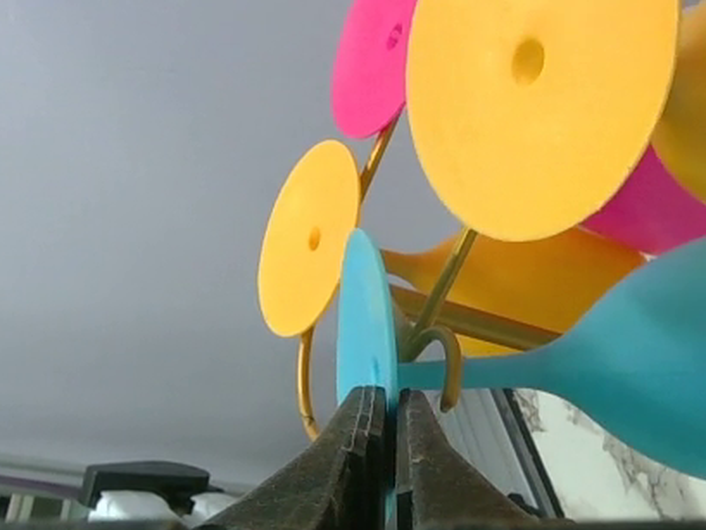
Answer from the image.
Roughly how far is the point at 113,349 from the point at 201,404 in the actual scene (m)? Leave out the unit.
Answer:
0.118
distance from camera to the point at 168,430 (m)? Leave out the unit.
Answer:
0.777
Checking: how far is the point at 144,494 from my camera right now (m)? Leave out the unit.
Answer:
0.559
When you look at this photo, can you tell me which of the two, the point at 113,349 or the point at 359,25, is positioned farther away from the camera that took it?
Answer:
point at 113,349
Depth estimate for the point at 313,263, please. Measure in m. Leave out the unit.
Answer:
0.246
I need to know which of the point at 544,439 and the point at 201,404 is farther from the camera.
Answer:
point at 201,404
